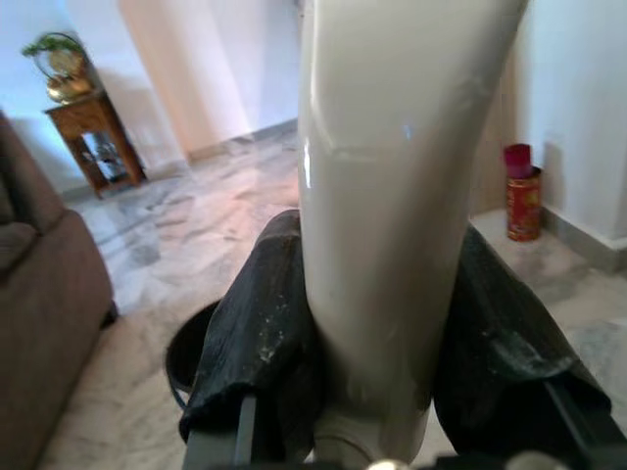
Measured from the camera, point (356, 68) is 6.5 centimetres away.
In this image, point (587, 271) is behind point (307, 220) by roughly 95.8 centimetres.
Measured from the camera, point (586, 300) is 95.0 centimetres away.
